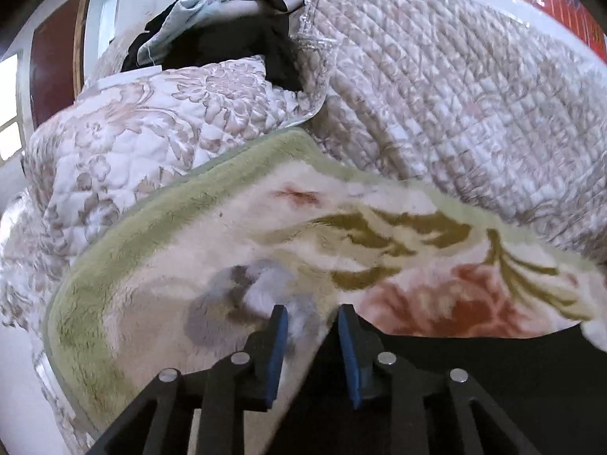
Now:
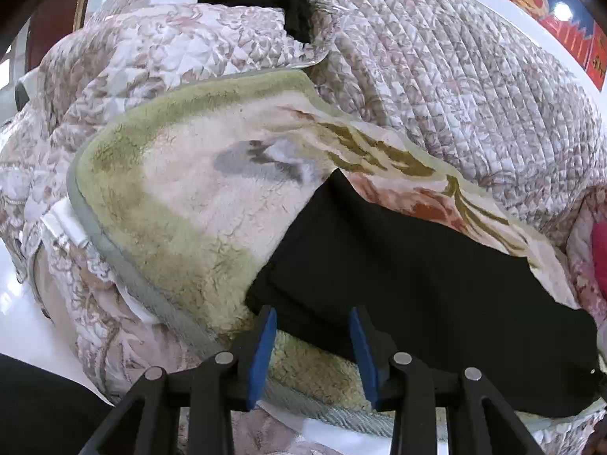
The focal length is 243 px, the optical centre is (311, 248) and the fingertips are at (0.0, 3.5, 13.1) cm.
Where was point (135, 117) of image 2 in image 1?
[86, 270]
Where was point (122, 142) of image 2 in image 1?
[78, 310]
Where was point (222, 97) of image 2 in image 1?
[190, 207]
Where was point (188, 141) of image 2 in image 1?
[153, 291]
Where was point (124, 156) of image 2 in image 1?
[84, 328]
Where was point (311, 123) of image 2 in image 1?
[311, 219]
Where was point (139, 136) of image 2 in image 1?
[94, 300]
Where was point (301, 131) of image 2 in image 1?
[295, 243]
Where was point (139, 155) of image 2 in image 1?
[100, 325]
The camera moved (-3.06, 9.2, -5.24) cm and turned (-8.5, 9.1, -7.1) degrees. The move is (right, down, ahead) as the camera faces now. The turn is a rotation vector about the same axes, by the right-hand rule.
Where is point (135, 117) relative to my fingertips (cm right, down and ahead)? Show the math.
Same point in image 1: (86, 270)
Lens distortion: too large to triangulate
Estimated depth ≈ 14.7 cm
Right of the camera ≈ -15.4 cm
Down from the camera ≈ -11.5 cm
Offset = (right, down, depth) - fingertips = (-15.4, -11.5, 14.7) - (0.0, 3.5, 13.1) = (-15.4, -15.0, 1.6) cm
Between the fingers? no
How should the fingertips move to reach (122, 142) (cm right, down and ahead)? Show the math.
Same point in image 1: (78, 310)
Lens distortion: too large to triangulate
Estimated depth ≈ 13.6 cm
Right of the camera ≈ -15.0 cm
Down from the camera ≈ -8.5 cm
Offset = (right, down, depth) - fingertips = (-15.0, -8.5, 13.6) - (0.0, 3.5, 13.1) = (-15.0, -12.0, 0.5) cm
Between the fingers? no
